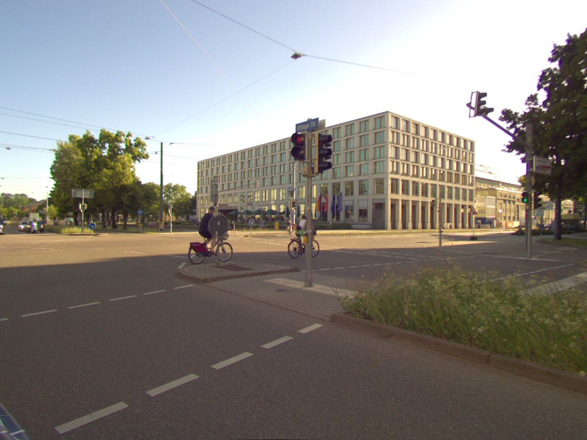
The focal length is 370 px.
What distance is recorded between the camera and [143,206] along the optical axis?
53.7 metres

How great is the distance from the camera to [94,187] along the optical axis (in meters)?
57.3

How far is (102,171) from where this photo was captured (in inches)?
2492

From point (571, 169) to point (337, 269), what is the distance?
1704 cm

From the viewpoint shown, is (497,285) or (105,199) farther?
(105,199)

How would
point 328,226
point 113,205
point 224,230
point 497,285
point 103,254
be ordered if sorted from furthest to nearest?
point 328,226
point 113,205
point 103,254
point 224,230
point 497,285

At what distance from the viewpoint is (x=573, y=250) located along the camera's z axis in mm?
21559

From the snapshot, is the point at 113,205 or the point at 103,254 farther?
the point at 113,205

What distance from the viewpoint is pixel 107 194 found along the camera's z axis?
55.6 metres

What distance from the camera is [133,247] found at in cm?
1988

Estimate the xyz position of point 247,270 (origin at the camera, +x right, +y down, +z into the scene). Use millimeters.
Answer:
(-1268, 1342, 10068)

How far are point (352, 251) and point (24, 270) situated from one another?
574 inches

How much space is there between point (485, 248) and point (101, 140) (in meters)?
57.3

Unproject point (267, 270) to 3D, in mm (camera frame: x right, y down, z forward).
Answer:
(-707, 1320, 9791)

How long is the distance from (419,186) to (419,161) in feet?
17.7

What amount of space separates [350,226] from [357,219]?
7.51 m

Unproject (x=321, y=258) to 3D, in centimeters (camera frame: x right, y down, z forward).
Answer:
(117, 158, 1561)

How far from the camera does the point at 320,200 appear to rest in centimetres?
7777

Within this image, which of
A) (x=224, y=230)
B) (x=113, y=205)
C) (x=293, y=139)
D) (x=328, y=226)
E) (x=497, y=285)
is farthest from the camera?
(x=328, y=226)

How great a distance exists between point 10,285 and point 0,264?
4.73m

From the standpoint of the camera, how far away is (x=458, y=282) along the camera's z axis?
18.1ft

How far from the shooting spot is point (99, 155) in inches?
2276

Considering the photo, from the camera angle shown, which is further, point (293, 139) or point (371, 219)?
point (371, 219)
